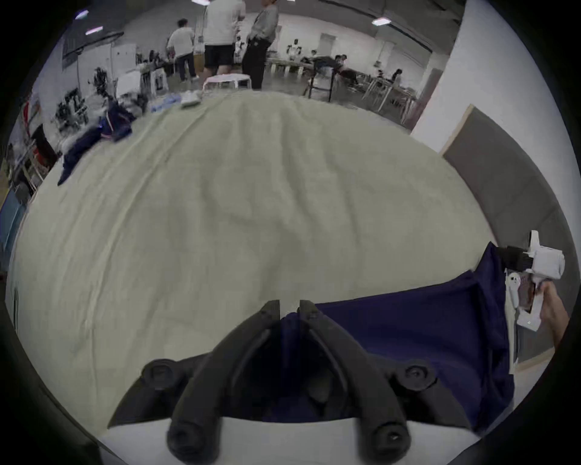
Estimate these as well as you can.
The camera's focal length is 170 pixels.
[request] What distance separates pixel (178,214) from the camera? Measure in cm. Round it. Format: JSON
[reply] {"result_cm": 19}
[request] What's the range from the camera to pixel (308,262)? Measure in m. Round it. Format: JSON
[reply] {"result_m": 0.19}
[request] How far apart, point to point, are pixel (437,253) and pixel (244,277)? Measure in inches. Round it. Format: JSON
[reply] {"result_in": 13}
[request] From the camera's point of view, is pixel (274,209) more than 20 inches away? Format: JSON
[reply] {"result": false}
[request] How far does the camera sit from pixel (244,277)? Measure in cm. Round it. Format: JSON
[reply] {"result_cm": 16}
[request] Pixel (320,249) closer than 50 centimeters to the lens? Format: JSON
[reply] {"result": true}
